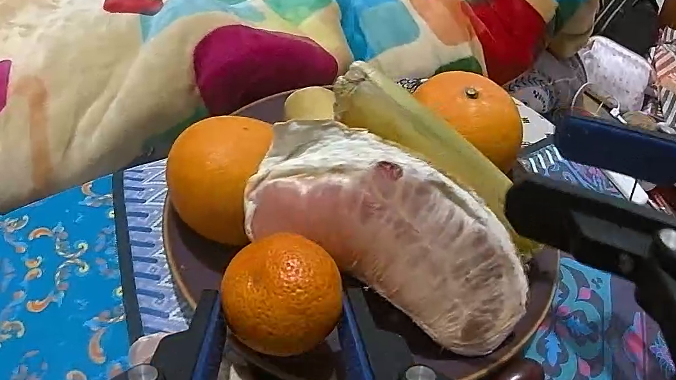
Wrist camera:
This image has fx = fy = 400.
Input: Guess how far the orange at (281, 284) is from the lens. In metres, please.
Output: It's roughly 0.103 metres from the lens.
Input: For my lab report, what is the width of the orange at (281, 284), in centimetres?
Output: It's about 3.4 centimetres across.
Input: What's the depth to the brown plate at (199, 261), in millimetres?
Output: The brown plate at (199, 261) sits about 164 millimetres away.
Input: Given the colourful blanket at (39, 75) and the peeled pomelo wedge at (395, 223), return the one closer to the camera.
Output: The peeled pomelo wedge is nearer.
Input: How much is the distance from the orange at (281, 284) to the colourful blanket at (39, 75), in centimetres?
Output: Straight line: 39.3 centimetres.
